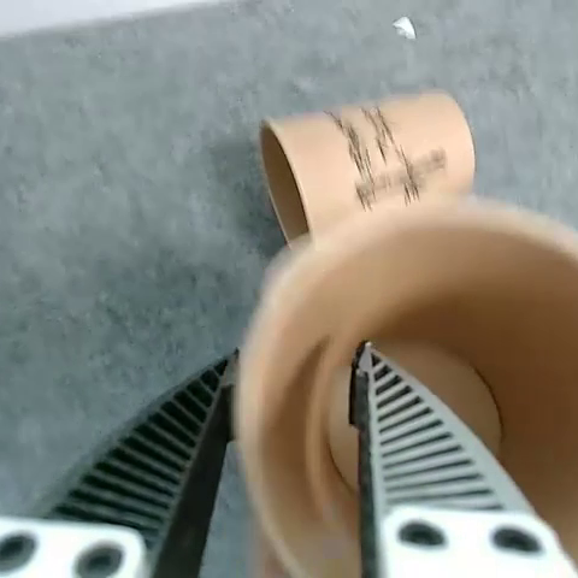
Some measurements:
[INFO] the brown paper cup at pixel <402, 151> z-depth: 0.25 metres
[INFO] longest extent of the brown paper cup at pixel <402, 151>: 0.10 metres
